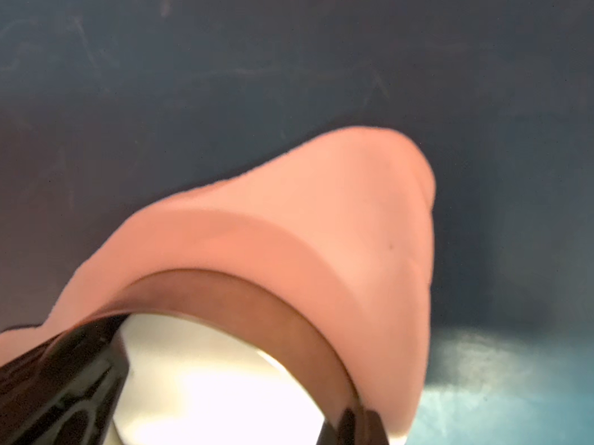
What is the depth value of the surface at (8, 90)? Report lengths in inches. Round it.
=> 4
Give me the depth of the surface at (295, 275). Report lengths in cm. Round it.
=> 10
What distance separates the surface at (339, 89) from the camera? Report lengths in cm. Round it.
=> 8
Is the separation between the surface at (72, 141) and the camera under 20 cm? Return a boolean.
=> True
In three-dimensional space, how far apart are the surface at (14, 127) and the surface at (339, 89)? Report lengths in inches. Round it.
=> 3
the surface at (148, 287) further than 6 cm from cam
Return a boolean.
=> True
